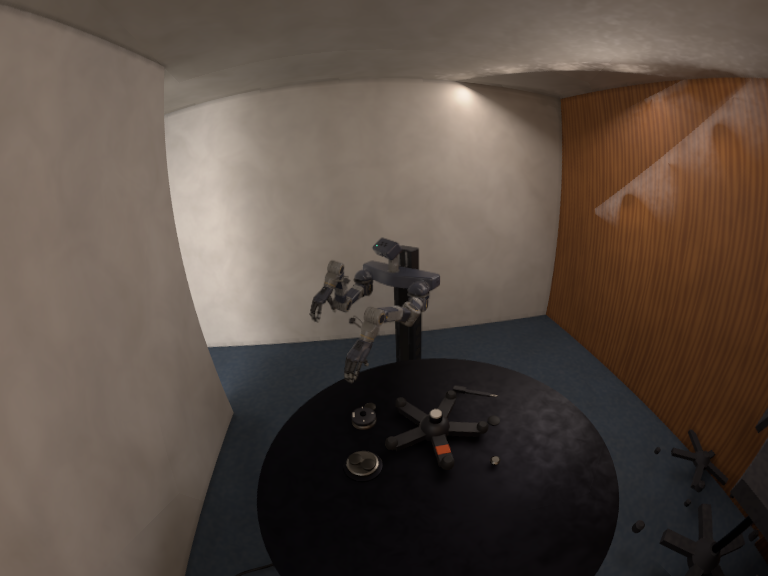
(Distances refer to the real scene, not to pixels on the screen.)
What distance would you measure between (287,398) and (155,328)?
1.37 meters

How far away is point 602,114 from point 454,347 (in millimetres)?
2834

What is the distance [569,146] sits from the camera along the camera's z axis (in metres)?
2.65

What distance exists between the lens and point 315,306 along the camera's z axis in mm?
1409

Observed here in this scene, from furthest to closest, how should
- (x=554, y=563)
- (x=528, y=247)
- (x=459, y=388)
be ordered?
(x=528, y=247) > (x=459, y=388) > (x=554, y=563)

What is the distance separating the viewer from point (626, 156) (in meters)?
1.89

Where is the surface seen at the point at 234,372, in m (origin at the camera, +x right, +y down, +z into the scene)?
(-1.518, 0.858, 2.748)

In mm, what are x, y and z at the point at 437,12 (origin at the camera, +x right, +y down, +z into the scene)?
(284, -1465, 1127)

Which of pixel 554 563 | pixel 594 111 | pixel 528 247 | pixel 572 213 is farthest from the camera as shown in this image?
pixel 528 247

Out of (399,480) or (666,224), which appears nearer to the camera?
(399,480)

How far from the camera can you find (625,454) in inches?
58.36

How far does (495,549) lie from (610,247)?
2752 millimetres

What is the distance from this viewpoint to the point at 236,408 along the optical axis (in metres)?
2.27

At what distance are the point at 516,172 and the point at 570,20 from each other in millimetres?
1959

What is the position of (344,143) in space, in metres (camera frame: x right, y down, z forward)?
(-0.365, -1.337, 2.578)

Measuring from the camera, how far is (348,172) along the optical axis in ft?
8.81

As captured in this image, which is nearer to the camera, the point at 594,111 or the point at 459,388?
the point at 459,388

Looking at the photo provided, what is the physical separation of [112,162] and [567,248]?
3.98 meters

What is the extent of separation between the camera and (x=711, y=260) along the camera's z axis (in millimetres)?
1216

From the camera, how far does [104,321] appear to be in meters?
0.94

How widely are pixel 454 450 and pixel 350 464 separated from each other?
397 millimetres

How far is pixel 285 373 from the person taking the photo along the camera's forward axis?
2.76 m

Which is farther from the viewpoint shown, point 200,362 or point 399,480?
point 200,362
